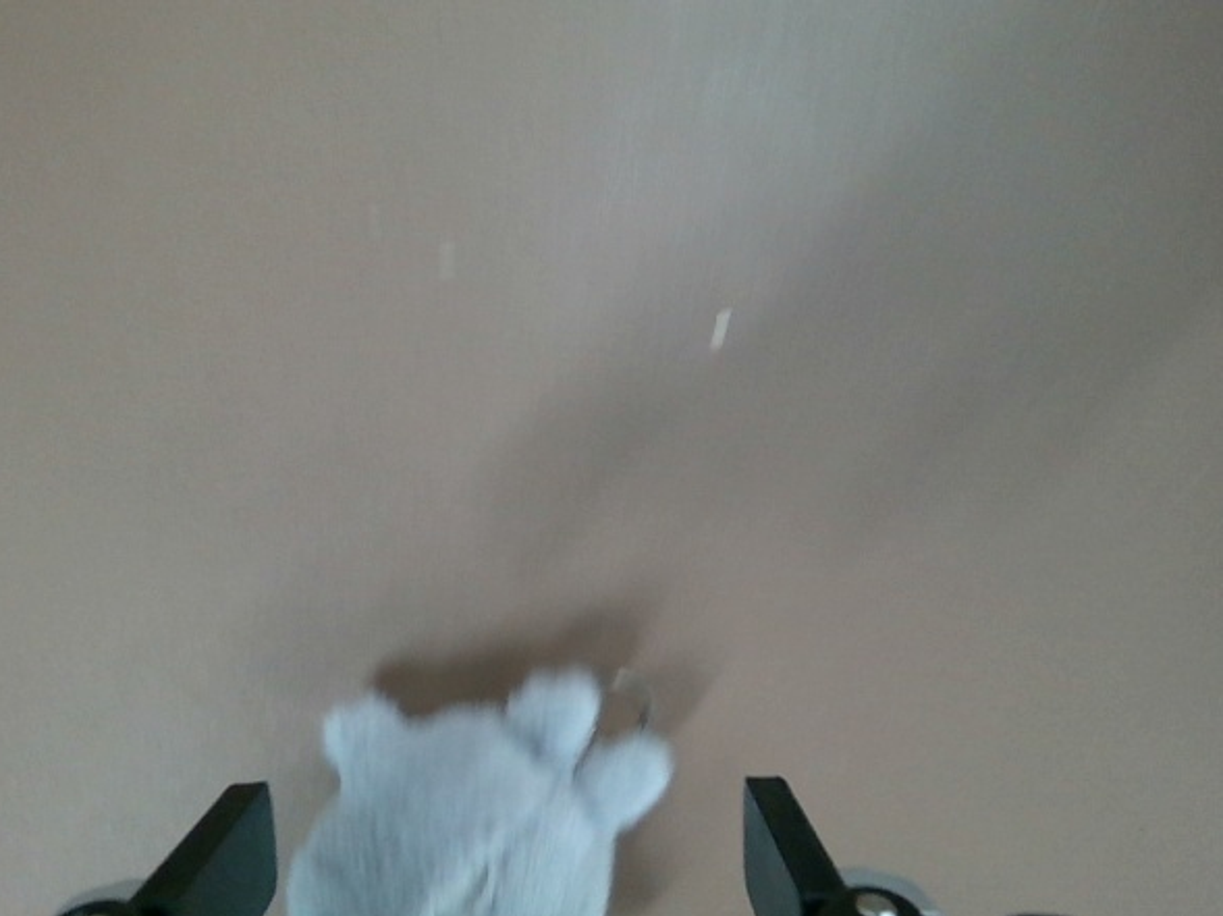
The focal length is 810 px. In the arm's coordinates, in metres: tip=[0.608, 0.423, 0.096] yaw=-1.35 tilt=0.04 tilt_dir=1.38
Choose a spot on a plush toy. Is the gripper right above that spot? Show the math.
Plush toy: at (449, 877)
Spot straight below the gripper: (528, 700)
Gap right in the image ≈ -0.017 m
Gap up in the image ≈ -0.029 m
Image right, in the arm's axes = (cos(yaw), sin(yaw)) = (cos(-1.35), sin(-1.35)) = (0.219, -0.976)
Image up, in the arm's axes = (-sin(yaw), cos(yaw)) = (0.976, 0.219)
Move = gap right × image right + gap up × image up = -0.017 × (0.219, -0.976) + (-0.029) × (0.976, 0.219) = (-0.032, 0.010) m
Target = tip + move = (0.608, 0.423) + (-0.032, 0.010) = (0.576, 0.433) m
Length of the move = √((-0.032)² + 0.010²) = 0.034 m
Lined up (within 0.02 m)? 0.034 ≥ 0.02, so no
